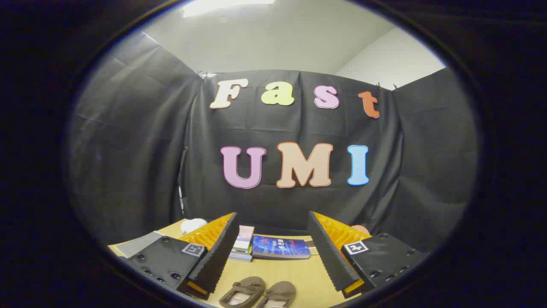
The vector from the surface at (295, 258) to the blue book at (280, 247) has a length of 0.10 metres.
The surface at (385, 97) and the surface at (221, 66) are 2.05 metres apart.
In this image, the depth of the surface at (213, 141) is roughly 0.91 metres.
